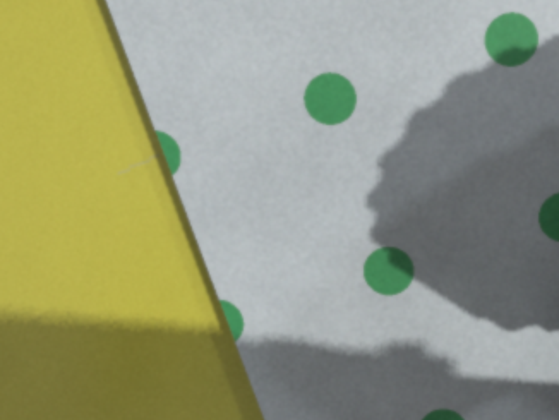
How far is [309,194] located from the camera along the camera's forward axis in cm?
11.4

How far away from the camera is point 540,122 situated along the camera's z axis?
107mm

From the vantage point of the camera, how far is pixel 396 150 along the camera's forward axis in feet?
0.363

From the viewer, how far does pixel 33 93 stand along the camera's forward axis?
119 mm

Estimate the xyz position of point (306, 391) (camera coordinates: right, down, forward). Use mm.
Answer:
(4, 25, 120)

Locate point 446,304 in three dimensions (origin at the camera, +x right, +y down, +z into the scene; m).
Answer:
(0.023, 0.013, 0.115)

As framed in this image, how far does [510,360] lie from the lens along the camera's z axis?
11.5 cm

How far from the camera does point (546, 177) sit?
10.9 cm

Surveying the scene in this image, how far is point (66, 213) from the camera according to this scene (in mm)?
122

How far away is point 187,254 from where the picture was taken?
121 millimetres

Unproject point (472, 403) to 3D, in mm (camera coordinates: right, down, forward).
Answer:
(27, 27, 117)

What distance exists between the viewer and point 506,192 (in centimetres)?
11.0
